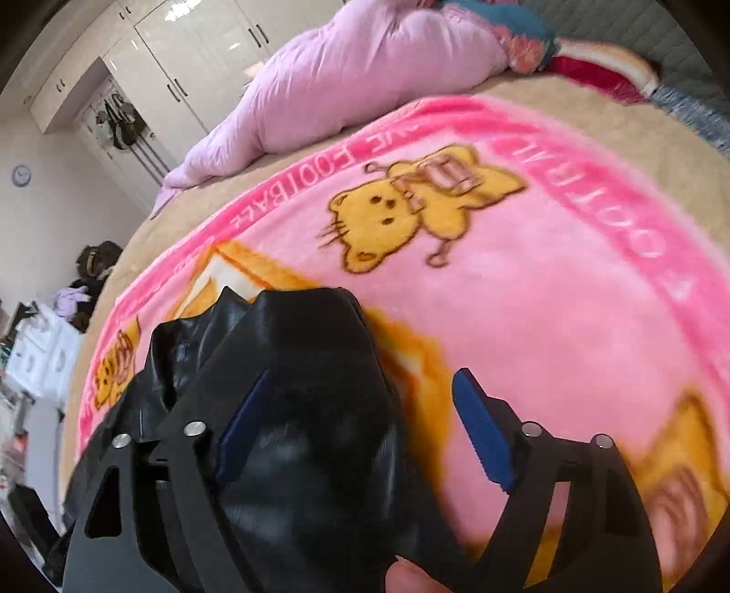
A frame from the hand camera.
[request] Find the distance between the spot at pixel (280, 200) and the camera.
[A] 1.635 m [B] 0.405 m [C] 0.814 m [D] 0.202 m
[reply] [B] 0.405 m
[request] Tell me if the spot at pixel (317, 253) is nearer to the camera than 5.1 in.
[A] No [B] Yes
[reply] [A] No
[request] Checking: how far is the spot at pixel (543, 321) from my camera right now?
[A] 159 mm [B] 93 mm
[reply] [A] 159 mm
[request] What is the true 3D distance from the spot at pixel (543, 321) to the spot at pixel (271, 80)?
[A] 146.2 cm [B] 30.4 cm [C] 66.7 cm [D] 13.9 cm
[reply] [C] 66.7 cm
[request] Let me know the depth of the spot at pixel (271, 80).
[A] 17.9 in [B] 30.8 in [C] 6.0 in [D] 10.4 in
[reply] [A] 17.9 in
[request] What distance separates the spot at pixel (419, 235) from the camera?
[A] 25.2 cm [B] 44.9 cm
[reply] [A] 25.2 cm
